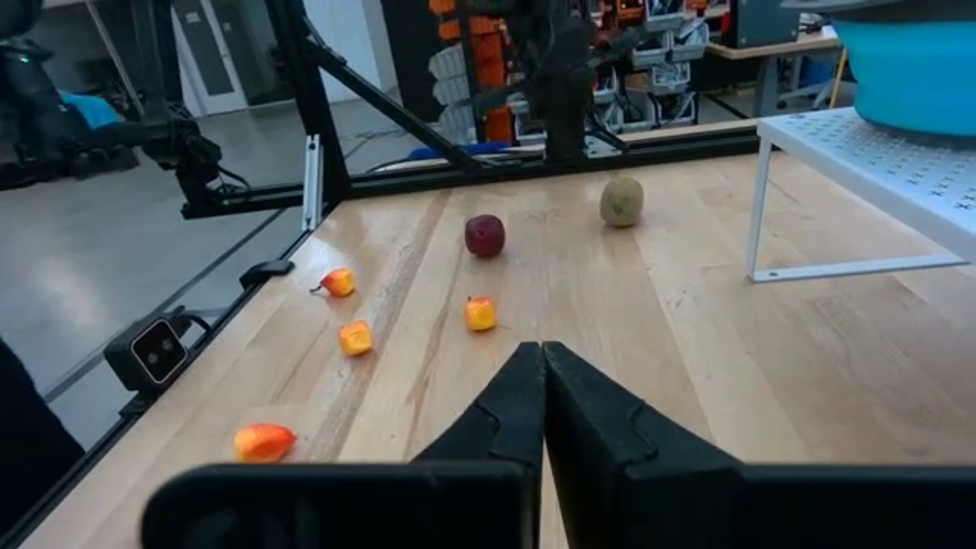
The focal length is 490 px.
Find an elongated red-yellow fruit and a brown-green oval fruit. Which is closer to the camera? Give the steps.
Elongated red-yellow fruit: at (266, 439), depth ≈ 31.7 cm
Brown-green oval fruit: at (621, 200), depth ≈ 53.6 cm
Comparison: 31.7 < 53.6
Closer to the camera: elongated red-yellow fruit
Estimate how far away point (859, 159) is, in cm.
27.3
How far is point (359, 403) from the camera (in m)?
0.365
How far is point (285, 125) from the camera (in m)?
4.703
